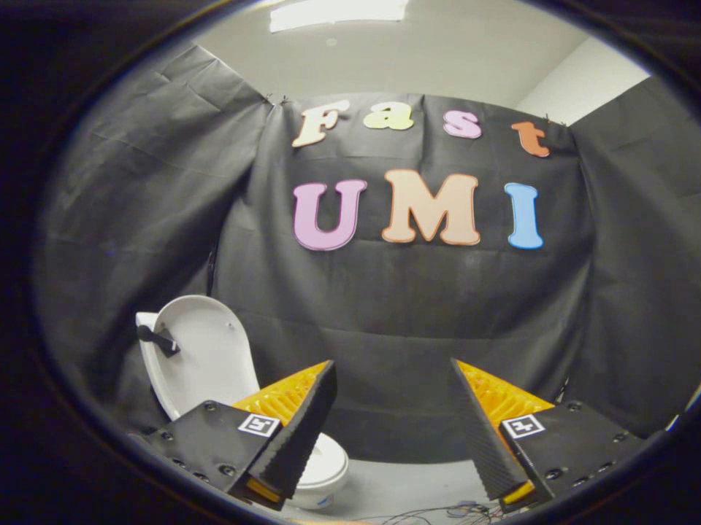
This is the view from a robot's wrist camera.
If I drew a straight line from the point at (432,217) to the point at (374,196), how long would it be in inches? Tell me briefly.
Roughly 8.7 inches.
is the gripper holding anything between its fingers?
No, it's empty.
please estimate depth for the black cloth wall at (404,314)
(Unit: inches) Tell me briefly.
Depth: 29.3 inches.
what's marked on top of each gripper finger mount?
Each one has a square black-and-white fiducial tag.
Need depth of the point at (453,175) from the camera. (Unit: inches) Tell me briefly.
Close to 29.9 inches.
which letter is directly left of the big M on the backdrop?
The purple U is directly left of the M.
